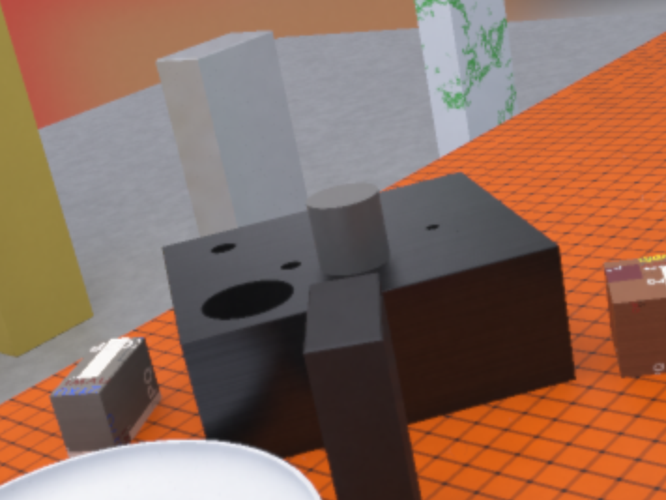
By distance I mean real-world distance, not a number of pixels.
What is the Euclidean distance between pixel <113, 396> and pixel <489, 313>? 21.6 centimetres.
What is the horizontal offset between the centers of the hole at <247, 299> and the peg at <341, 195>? 6.6 centimetres.
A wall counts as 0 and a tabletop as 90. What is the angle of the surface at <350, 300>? 90°.
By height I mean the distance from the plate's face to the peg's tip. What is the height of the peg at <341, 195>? 3.9 centimetres.
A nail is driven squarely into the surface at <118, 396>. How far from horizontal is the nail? 0°.
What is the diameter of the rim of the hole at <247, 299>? 5.2 centimetres.
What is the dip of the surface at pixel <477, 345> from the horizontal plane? 90°.
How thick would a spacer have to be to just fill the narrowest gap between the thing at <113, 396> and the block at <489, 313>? 2.3 centimetres.
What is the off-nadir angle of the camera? 71°.
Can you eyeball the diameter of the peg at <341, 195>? 4.0 centimetres.
